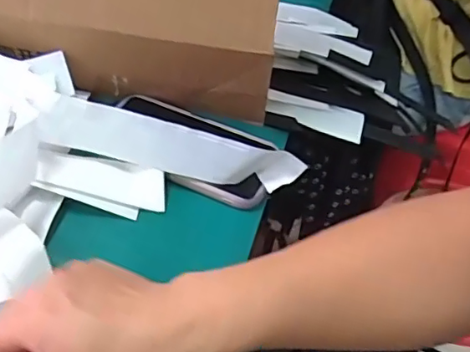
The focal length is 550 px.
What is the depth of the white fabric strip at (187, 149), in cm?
46.9
